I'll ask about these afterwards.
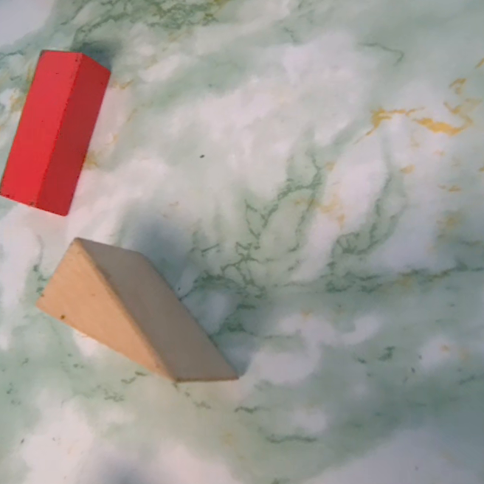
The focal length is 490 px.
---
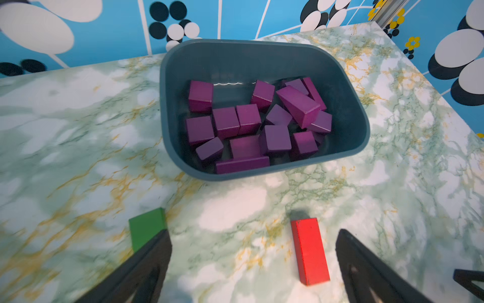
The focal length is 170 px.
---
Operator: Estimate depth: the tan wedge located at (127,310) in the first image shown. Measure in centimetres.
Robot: 13.5
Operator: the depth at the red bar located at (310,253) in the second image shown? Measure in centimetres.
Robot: 19.1
